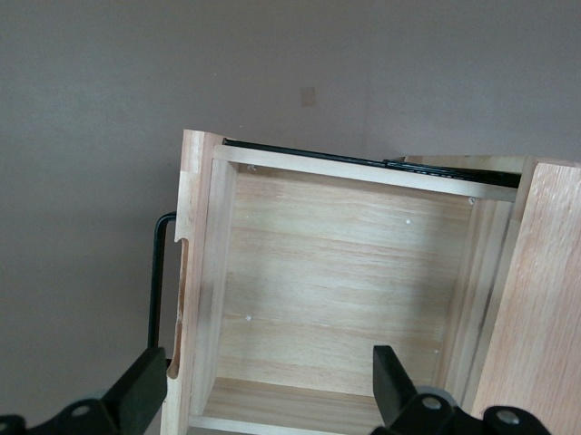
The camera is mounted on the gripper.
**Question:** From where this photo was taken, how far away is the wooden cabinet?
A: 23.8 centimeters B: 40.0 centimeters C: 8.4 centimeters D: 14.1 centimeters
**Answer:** B

